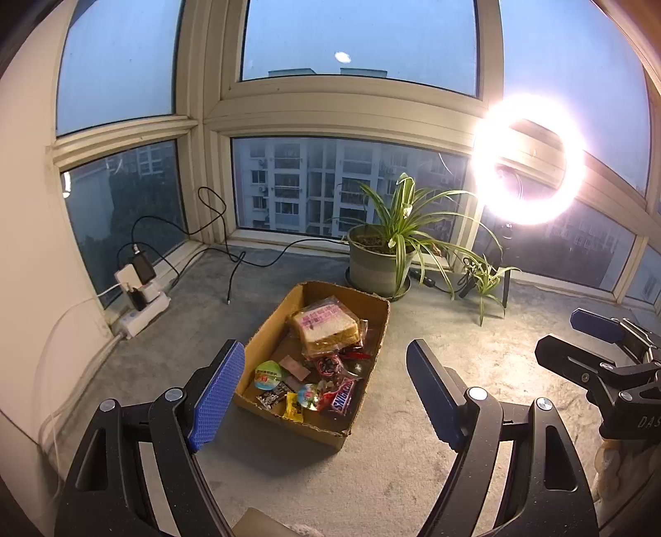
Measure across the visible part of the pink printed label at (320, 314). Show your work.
True size ≈ 6.5 cm
Edge pixels: (301, 324), (338, 306)
Size in the image = sqrt((338 - 301)^2 + (324 - 306)^2) = 41 px
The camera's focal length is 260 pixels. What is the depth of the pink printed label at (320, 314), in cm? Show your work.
Depth = focal length * true size / size in the image = 260 * 6.5 / 41 = 41.2 cm
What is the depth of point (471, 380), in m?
0.36
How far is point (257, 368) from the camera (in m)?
0.34
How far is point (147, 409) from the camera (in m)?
0.06
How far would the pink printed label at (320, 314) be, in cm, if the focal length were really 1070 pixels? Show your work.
Depth = focal length * true size / size in the image = 1070 * 6.5 / 41 = 169.6 cm
